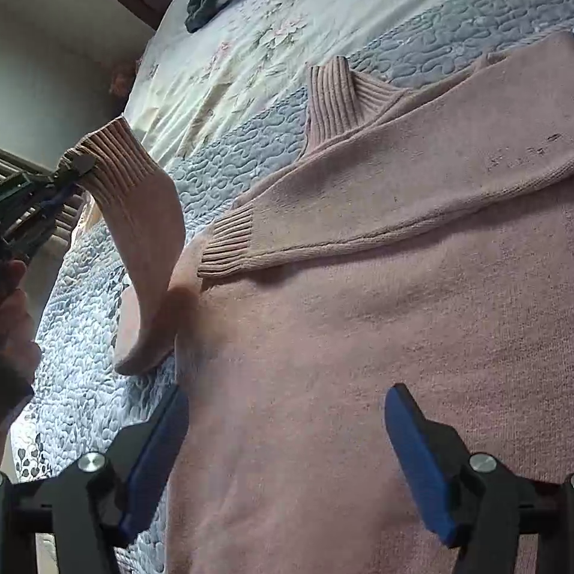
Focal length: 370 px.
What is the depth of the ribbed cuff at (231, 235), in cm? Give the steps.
Physical size ≈ 9.5 cm
Edge pixels: (215, 277), (244, 204)
Size in the image = √((244 − 215)² + (277 − 204)²) = 79 px
Distance = focal length × physical size ÷ size in the image = 370 × 9.5 ÷ 79 = 44.5 cm
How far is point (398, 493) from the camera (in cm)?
19.2
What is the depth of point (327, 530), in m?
0.212
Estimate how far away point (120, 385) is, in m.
0.468
